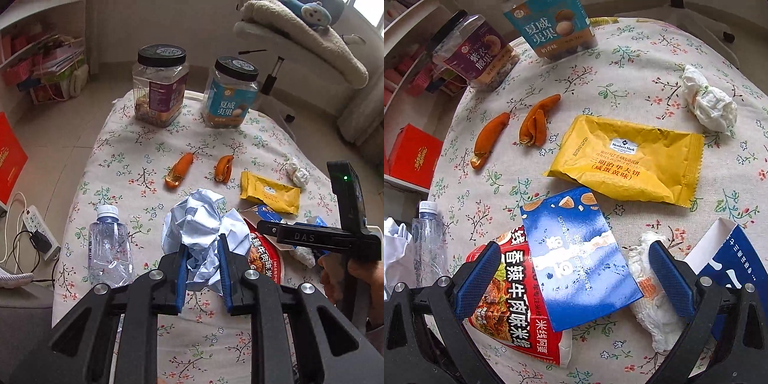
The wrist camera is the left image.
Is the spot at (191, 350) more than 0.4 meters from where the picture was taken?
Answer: no
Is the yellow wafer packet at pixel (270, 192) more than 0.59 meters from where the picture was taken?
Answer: no
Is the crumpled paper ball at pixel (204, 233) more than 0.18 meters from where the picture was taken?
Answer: no
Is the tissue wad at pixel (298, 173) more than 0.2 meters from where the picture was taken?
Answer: yes
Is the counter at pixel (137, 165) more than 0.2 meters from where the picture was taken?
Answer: yes
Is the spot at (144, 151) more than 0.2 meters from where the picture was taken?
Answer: yes
